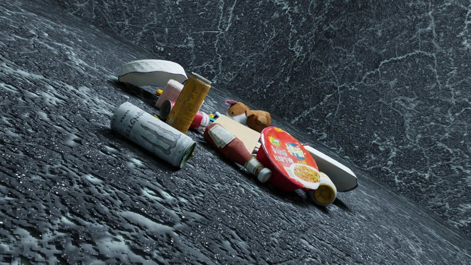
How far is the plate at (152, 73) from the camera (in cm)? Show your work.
Edges: (118, 75), (186, 75)
True span across the line of sight: about 20.9 cm
Span in pixels = 186 - 118 = 68 px
Focal length: about 340 px
Distance from the camera = focal length * true span / span in pixels = 340 * 20.9 / 68 = 104.5 cm
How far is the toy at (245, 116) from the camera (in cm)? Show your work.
Edges: (224, 103), (271, 120)
True span across the line of sight: about 19.9 cm
Span in pixels = sqrt((271 - 224)^2 + (120 - 103)^2) = 50 px
Distance from the camera = focal length * true span / span in pixels = 340 * 19.9 / 50 = 135.3 cm
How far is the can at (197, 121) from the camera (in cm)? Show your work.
Edges: (159, 108), (209, 122)
True span across the line of sight: about 14.0 cm
Span in pixels = sqrt((209 - 159)^2 + (122 - 108)^2) = 52 px
Distance from the camera = focal length * true span / span in pixels = 340 * 14.0 / 52 = 91.5 cm
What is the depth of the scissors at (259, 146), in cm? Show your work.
Edges: (252, 153), (309, 143)
True span across the line of sight: about 16.7 cm
Span in pixels = sqrt((309 - 252)^2 + (153 - 143)^2) = 58 px
Distance from the camera = focal length * true span / span in pixels = 340 * 16.7 / 58 = 97.9 cm
